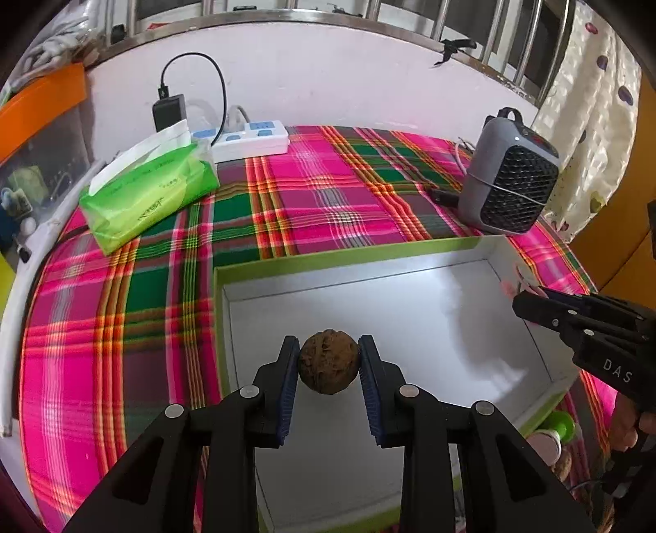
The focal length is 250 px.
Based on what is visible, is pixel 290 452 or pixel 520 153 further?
pixel 520 153

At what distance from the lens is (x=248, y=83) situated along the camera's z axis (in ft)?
1.025

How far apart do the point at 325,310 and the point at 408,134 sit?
438mm

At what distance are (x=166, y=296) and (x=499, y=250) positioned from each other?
0.285 m

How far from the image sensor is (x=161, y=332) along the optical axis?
0.138 metres

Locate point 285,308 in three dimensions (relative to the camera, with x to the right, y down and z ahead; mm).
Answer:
(-28, 19, 161)

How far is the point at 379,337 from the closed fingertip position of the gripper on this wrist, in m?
0.042

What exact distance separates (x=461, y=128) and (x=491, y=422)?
61.8 centimetres

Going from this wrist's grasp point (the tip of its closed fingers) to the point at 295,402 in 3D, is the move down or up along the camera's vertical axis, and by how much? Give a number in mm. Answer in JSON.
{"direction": "down", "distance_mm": 33}

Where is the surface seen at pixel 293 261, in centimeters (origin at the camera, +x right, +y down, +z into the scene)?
(-2.0, -1.0, 14.6)

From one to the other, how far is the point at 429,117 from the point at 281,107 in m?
0.306

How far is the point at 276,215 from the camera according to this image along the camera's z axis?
0.213m

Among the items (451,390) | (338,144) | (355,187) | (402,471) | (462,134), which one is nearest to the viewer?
(402,471)

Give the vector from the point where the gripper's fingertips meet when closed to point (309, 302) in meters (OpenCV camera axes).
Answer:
(-0.012, -0.019, 0.035)

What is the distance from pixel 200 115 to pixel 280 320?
40.4cm

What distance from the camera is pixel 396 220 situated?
0.767 ft

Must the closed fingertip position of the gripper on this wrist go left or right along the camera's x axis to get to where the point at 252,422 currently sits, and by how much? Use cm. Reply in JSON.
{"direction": "left", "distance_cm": 2.2}

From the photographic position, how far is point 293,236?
20.0 cm

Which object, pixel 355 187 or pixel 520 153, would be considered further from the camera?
pixel 355 187

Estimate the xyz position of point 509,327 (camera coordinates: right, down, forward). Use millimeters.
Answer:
(156, 42, 173)

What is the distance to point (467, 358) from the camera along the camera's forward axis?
154mm

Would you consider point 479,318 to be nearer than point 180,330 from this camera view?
No

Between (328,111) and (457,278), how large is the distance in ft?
1.243

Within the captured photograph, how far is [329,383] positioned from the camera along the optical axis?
0.325 ft

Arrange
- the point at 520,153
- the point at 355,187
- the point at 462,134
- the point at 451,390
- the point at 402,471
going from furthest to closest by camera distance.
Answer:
the point at 462,134 > the point at 355,187 > the point at 520,153 > the point at 451,390 > the point at 402,471

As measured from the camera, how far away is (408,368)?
0.146 meters

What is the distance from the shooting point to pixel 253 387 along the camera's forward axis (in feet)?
0.250
